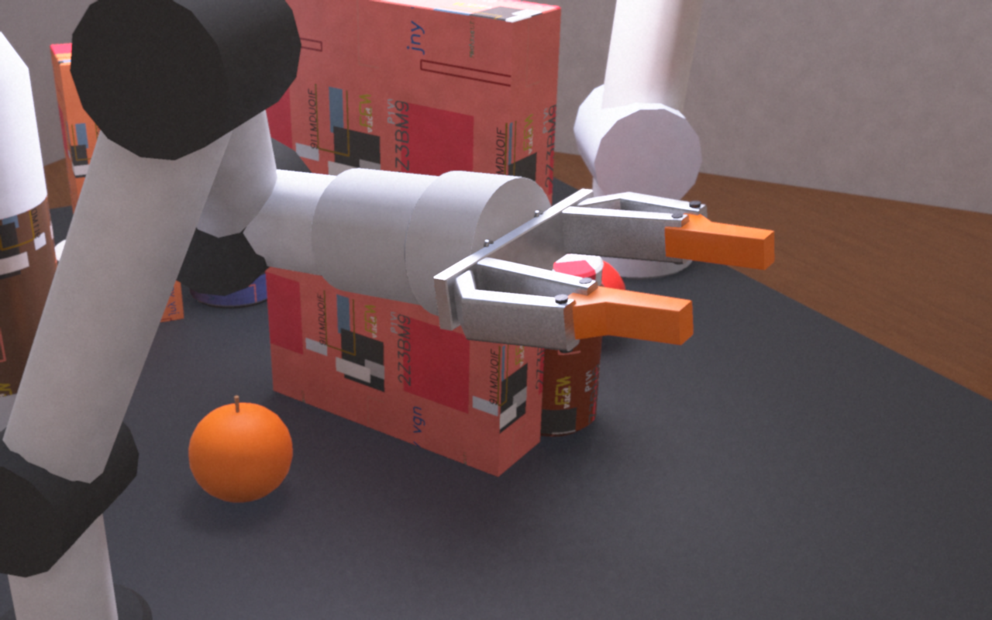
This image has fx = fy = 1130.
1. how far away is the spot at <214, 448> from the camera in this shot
Approx. 651mm
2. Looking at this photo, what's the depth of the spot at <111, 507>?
Approx. 673mm
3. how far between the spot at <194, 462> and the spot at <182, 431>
Approx. 98mm
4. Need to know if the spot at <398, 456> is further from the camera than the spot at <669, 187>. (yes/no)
No
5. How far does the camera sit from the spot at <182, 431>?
Approx. 752mm
